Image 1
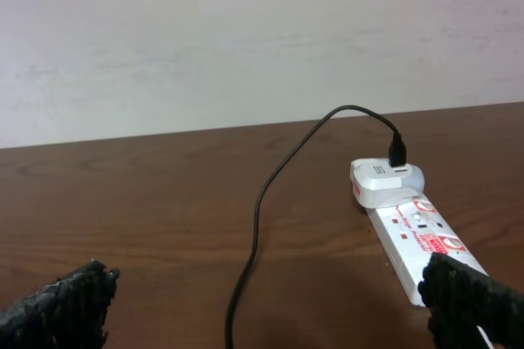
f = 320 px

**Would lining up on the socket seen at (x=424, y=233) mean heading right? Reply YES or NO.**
YES.

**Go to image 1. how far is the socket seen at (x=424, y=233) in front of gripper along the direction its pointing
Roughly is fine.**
Close to 176 millimeters.

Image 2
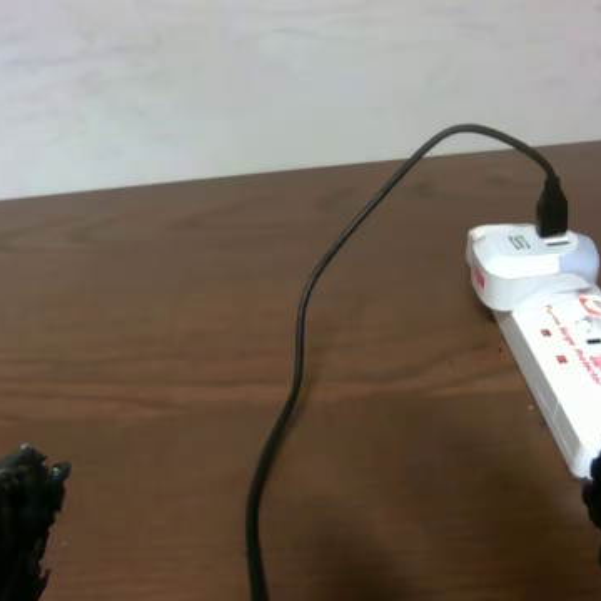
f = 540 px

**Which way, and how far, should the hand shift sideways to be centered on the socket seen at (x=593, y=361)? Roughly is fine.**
Approximately 149 millimeters right.

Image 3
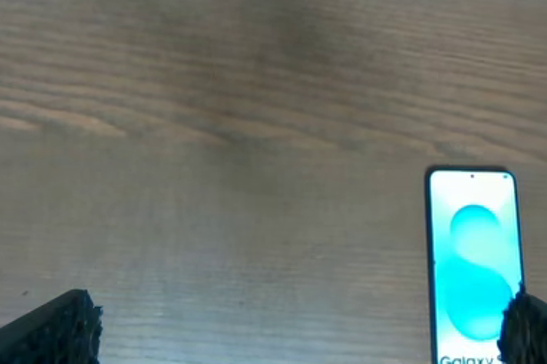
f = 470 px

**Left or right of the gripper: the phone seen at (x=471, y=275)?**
Right!

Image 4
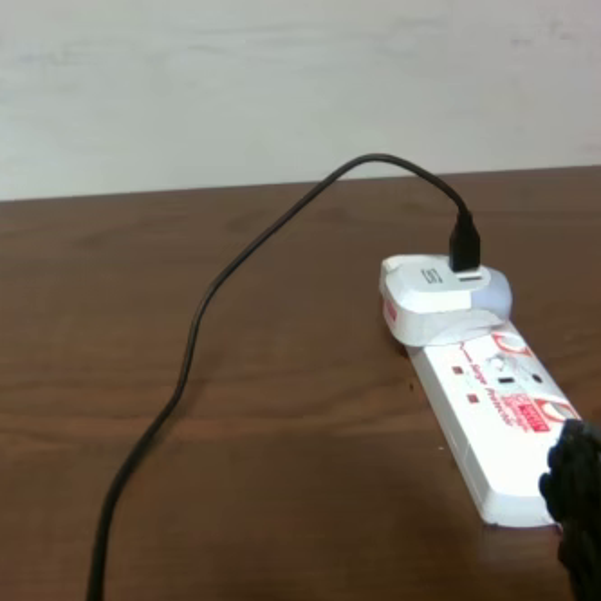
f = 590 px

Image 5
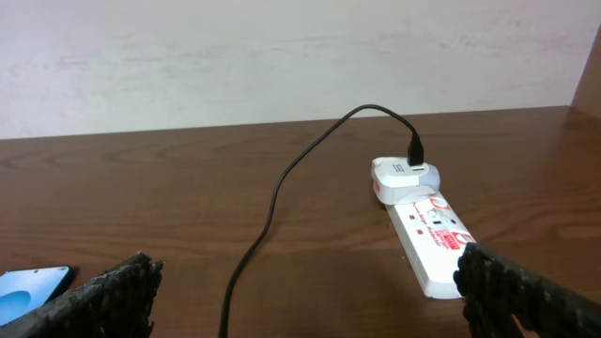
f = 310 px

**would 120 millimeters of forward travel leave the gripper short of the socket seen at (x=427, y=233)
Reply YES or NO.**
YES.

